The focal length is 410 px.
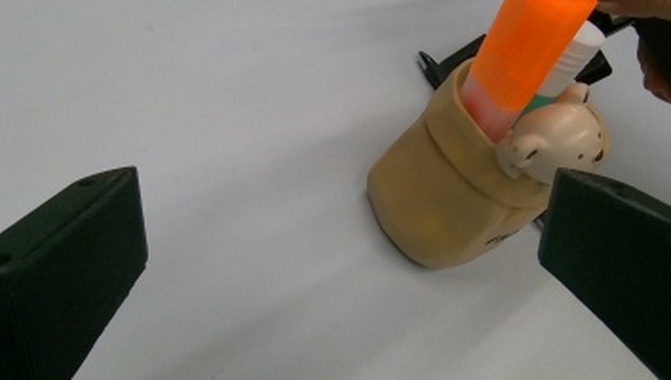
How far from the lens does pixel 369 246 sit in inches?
8.07

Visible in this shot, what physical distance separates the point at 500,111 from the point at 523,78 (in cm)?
1.4

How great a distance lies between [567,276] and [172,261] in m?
0.144

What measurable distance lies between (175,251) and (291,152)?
0.080 m

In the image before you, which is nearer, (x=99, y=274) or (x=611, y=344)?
(x=99, y=274)

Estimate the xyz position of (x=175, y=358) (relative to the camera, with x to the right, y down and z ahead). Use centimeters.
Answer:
(-6.0, 6.3, 15.3)

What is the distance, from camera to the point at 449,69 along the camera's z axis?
27.2 centimetres

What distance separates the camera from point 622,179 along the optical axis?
0.297m

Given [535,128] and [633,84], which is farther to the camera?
[633,84]

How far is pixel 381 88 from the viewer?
273mm

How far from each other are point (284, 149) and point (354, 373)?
11.5 cm

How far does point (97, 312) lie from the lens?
72mm

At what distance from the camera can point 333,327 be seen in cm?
17.7

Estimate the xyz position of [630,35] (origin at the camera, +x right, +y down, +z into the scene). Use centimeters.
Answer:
(30.9, -16.3, 44.2)

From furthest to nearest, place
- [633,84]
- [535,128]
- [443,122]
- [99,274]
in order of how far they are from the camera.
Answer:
[633,84]
[443,122]
[535,128]
[99,274]

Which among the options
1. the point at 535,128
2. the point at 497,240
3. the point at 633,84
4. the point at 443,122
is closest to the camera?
the point at 535,128

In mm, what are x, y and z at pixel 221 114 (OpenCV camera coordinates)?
(-62, -41, 221)

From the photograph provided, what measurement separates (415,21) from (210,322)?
0.908 feet

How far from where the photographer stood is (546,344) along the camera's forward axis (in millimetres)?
205

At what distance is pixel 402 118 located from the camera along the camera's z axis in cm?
26.2

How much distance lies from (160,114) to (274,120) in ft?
0.199

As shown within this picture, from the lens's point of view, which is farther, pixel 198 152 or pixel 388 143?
pixel 388 143

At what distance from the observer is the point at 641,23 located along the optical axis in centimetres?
21.2
